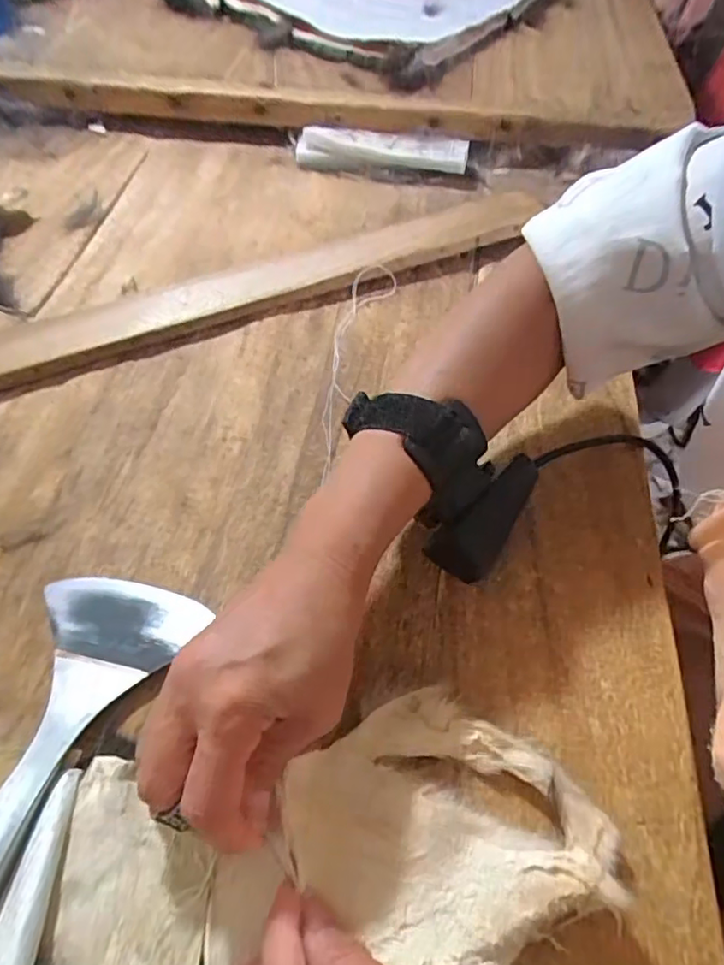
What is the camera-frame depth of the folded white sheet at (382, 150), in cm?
55.1
